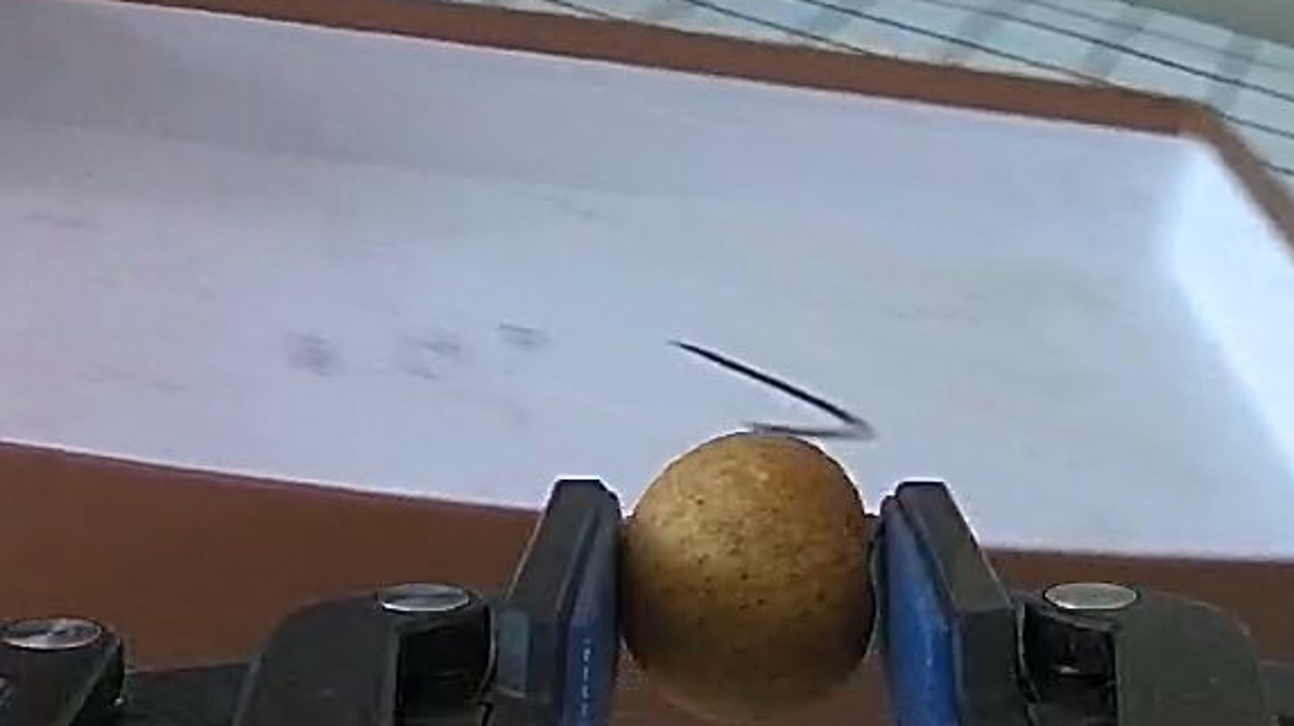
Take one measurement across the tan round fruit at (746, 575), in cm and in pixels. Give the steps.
Physical size ≈ 2.3 cm
Opposite edges: (746, 435), (746, 718)
Apparent size = 718 - 435 = 283 px
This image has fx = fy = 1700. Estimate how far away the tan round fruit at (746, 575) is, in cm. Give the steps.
Distance from the camera = focal length × physical size / apparent size = 1700 × 2.3 / 283 = 13.8 cm
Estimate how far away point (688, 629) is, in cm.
12.9
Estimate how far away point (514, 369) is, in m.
0.348
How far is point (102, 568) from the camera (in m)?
0.224
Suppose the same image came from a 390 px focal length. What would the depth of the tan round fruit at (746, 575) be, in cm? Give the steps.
Distance from the camera = focal length × physical size / apparent size = 390 × 2.3 / 283 = 3.2 cm
